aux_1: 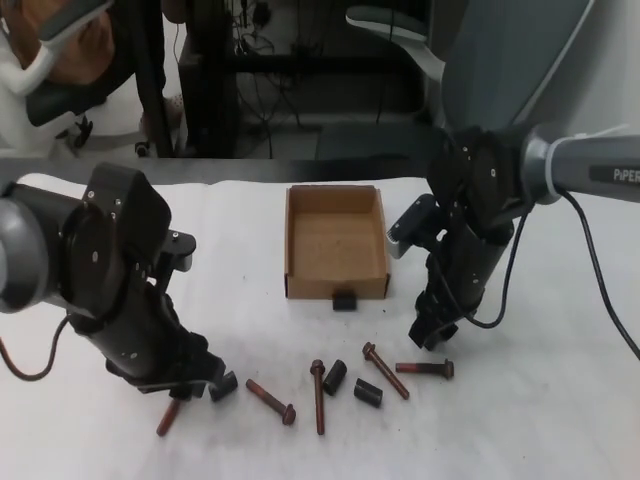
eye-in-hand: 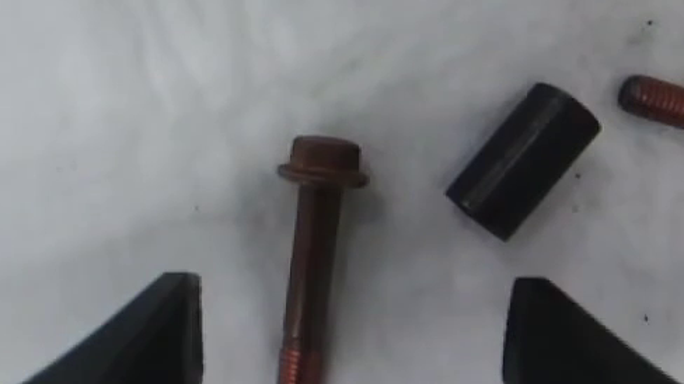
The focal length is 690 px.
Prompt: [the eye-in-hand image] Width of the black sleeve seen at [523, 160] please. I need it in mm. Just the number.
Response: 17

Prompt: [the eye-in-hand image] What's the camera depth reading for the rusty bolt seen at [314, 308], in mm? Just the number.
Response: 158

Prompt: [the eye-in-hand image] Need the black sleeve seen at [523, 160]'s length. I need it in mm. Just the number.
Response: 35

